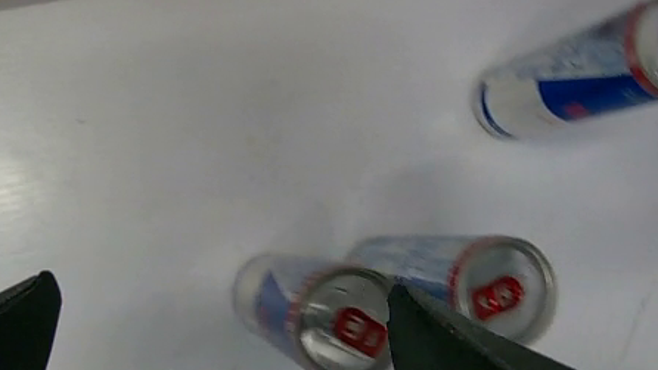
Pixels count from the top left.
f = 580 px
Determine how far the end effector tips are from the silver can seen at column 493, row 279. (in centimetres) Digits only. 15.9
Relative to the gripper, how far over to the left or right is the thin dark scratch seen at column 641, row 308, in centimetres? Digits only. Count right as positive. +30.4
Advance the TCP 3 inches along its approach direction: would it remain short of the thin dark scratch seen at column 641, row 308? Yes.
